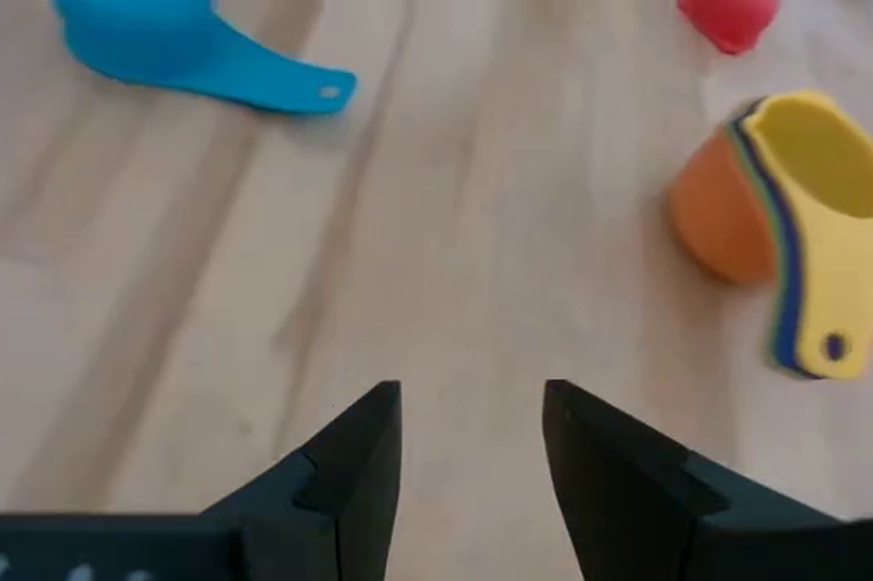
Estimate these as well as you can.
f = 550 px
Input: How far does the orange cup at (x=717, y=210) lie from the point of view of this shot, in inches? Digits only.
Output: 9.7
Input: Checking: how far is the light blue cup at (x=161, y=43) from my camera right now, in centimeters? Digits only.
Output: 22.6
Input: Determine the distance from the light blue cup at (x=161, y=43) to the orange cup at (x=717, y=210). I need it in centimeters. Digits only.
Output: 25.0
